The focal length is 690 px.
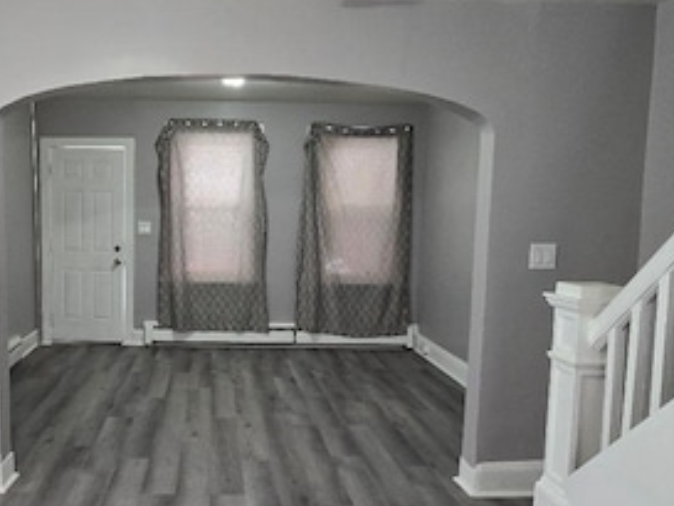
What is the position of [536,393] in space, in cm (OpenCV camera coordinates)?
(97, 72, 367)

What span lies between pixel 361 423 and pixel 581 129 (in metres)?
2.21

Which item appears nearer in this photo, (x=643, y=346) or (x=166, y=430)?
(x=643, y=346)

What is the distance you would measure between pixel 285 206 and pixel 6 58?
3840 millimetres

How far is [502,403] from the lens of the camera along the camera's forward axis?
11.9 feet

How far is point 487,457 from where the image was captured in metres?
3.63

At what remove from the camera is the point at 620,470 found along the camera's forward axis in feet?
6.67

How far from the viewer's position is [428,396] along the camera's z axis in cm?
532

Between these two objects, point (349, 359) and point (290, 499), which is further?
point (349, 359)

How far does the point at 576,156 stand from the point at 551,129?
18 centimetres

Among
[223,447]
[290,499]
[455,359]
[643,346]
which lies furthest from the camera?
[455,359]

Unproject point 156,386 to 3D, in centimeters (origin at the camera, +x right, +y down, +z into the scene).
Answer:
(-141, 104, 513)

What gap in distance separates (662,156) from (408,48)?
1293 mm

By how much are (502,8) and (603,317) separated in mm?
1824

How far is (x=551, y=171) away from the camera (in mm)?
3607

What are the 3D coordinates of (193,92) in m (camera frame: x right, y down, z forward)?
(-1.27, -1.40, 5.93)

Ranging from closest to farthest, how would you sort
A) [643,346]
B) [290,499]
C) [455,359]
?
[643,346] < [290,499] < [455,359]

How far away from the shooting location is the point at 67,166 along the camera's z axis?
20.7 ft

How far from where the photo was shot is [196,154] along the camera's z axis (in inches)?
253

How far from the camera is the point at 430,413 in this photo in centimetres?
490

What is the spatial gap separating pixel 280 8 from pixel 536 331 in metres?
2.03

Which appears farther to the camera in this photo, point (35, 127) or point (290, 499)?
point (35, 127)

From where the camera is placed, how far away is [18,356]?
5627 mm
